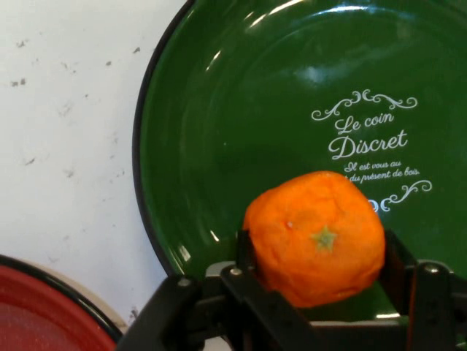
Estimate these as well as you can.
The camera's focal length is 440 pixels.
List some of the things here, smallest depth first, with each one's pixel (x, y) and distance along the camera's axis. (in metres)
- red plate: [39, 311]; 0.214 m
- green plate: [238, 100]; 0.240 m

